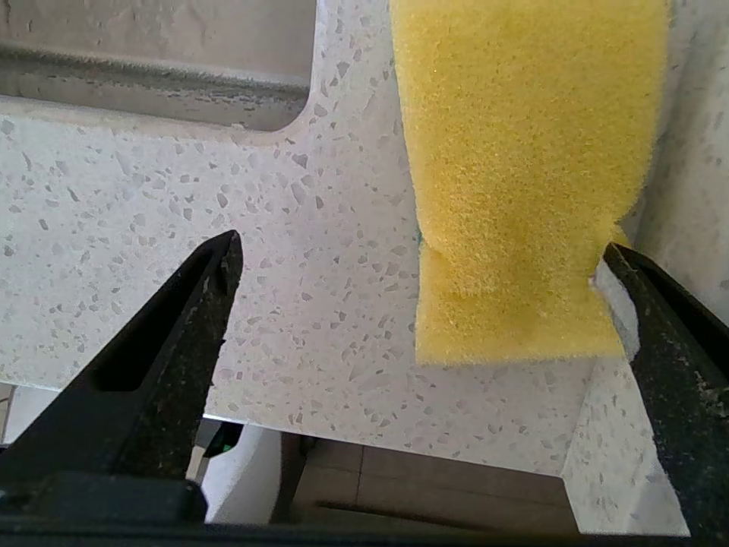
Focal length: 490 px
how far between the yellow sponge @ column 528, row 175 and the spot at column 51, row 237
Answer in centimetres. 16.2
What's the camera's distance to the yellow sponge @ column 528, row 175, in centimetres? 13.2
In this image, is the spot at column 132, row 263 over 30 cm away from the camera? no
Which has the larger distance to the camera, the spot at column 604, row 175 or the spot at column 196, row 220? spot at column 196, row 220
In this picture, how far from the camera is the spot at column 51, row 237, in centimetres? 17.5
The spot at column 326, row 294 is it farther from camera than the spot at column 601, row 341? yes
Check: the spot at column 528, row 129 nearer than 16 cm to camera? yes
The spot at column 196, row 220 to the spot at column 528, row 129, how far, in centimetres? 11.1
